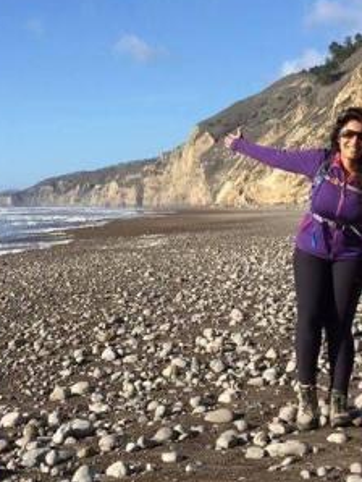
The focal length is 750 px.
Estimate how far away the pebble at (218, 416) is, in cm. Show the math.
Edges: (204, 417), (234, 414)
Physical size ≈ 27.0 cm
Size in pixels = √((234 - 204)² + (417 - 414)²) = 30 px
Depth = focal length · physical size / size in pixels = 750 · 27.0 / 30 = 675.0 cm
